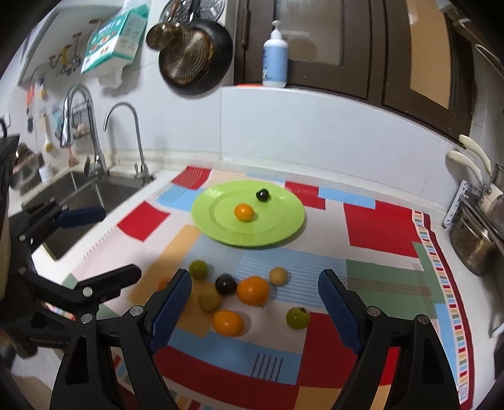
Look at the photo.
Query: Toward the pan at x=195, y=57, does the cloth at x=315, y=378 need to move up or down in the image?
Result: Up.
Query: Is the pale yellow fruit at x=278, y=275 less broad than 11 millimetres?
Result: No.
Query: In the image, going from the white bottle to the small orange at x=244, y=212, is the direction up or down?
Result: Down.
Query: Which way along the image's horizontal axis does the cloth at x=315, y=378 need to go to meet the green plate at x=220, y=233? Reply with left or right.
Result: Left.
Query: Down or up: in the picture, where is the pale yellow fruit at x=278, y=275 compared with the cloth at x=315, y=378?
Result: Up.
